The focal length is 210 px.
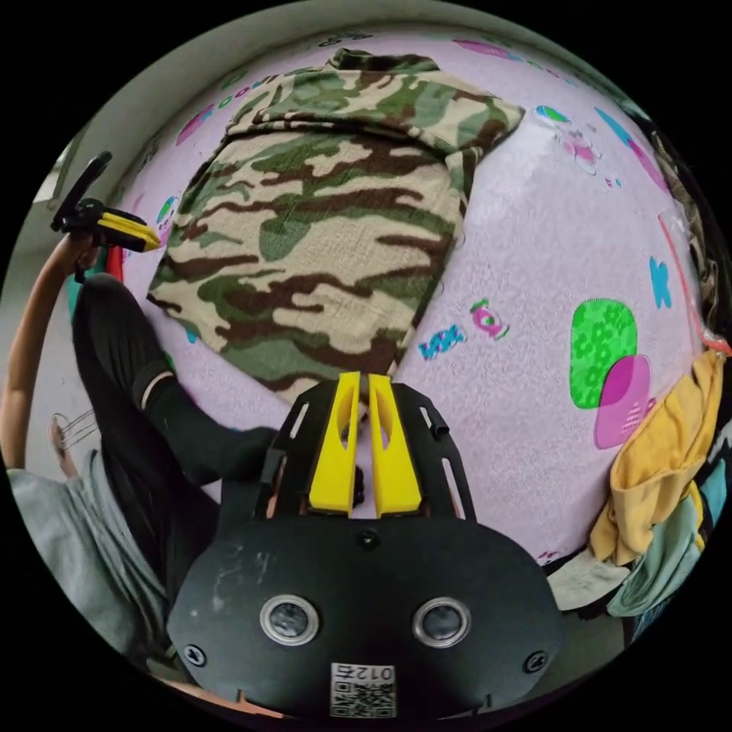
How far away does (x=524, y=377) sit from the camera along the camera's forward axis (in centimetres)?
19.6

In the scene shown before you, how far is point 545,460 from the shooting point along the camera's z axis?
0.209m

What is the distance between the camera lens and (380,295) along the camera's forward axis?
8.06 inches

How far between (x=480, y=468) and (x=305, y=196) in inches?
15.50

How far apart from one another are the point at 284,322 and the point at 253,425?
0.165m

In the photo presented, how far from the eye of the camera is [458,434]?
0.225 meters

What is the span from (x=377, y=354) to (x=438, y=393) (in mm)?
77

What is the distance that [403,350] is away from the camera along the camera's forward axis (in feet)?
0.694

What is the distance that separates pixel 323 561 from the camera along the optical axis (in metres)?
0.038

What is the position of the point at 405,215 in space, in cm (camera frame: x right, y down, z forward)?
(3.7, -16.0, 18.0)

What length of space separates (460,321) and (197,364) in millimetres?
399

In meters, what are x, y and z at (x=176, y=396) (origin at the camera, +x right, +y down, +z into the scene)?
(-0.324, 0.038, 0.272)

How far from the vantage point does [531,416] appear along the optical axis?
7.97 inches

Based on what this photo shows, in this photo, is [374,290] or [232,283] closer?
[374,290]

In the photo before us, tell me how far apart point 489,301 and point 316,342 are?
0.624 feet

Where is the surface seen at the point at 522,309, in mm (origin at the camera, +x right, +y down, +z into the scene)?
(160, -67, 182)

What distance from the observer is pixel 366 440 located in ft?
0.809

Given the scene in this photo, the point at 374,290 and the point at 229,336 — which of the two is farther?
the point at 229,336

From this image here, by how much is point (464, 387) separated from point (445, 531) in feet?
0.618

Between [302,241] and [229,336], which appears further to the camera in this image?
[229,336]

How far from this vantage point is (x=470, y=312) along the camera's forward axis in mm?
195
